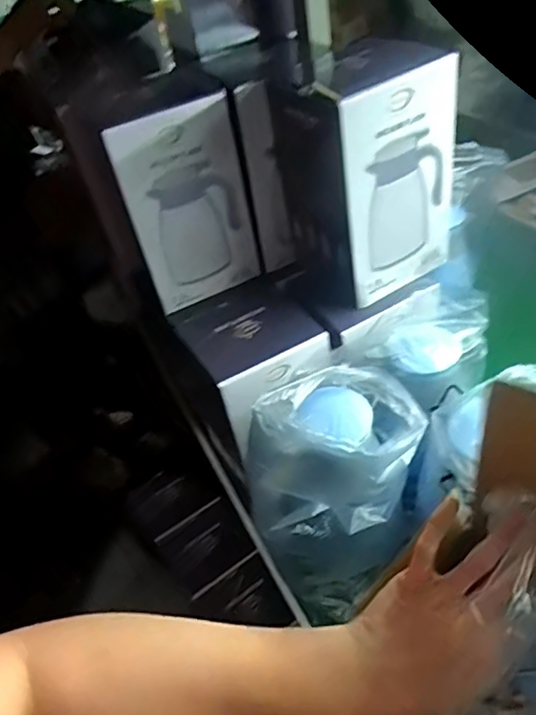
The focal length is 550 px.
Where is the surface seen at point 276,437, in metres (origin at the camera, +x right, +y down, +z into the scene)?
(0.007, 0.069, 0.478)

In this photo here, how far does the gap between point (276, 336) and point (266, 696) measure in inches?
17.33

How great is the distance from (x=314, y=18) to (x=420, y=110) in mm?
239

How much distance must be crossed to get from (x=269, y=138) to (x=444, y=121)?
0.212 metres

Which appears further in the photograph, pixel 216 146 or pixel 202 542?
pixel 202 542

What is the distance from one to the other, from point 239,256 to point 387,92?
30.4 cm

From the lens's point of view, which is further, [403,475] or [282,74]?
[282,74]

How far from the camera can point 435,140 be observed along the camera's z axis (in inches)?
24.78

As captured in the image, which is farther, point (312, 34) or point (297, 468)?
point (312, 34)

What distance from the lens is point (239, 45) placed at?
795 mm

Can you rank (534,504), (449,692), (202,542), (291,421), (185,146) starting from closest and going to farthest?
(449,692) < (534,504) < (291,421) < (185,146) < (202,542)

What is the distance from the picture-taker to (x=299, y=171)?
28.86 inches

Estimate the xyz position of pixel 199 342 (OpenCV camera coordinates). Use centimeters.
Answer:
(-9.1, -2.0, 72.8)

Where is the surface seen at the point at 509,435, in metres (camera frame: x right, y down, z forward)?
(0.164, 0.053, 0.375)

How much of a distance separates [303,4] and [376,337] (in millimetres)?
450

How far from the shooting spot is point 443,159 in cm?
65.1

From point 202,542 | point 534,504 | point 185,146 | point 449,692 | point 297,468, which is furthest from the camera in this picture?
point 202,542

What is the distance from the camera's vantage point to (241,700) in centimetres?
33.7

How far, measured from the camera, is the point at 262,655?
13.57 inches

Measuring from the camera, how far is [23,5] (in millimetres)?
969

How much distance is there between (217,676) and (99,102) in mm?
786

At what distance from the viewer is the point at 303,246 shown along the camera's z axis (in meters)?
0.792

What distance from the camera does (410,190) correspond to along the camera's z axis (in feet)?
2.145
